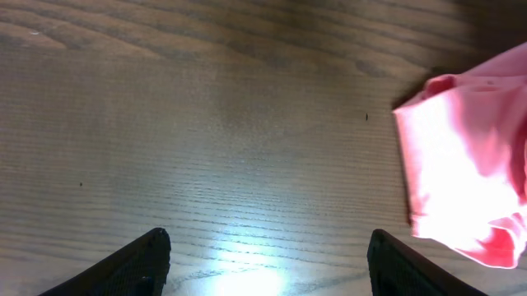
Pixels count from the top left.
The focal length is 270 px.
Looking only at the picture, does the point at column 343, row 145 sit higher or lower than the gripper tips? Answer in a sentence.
The point at column 343, row 145 is higher in the picture.
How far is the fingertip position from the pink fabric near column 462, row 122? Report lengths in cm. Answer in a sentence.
The gap between the jaw tips and the pink fabric near column 462, row 122 is about 22.2 centimetres.
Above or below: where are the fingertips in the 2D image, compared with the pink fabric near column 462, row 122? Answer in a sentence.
In the 2D image, the fingertips are below the pink fabric near column 462, row 122.
